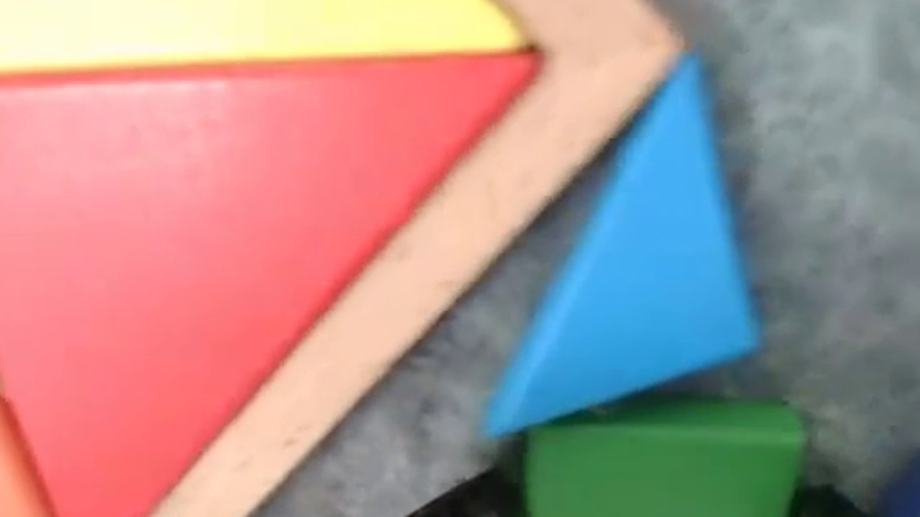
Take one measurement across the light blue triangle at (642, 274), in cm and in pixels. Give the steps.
True span ≈ 2.3 cm
Edge pixels: (579, 241), (757, 334)
Span in pixels = √((757 - 579)² + (334 - 241)²) = 201 px
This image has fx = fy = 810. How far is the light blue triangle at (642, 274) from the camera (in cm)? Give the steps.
Depth = focal length × true span / span in pixels = 810 × 2.3 / 201 = 9.3 cm
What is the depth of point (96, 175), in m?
0.087
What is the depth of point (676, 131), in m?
0.082
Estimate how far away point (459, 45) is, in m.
0.079
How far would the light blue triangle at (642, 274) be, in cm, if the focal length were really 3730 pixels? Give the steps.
Depth = focal length × true span / span in pixels = 3730 × 2.3 / 201 = 42.7 cm
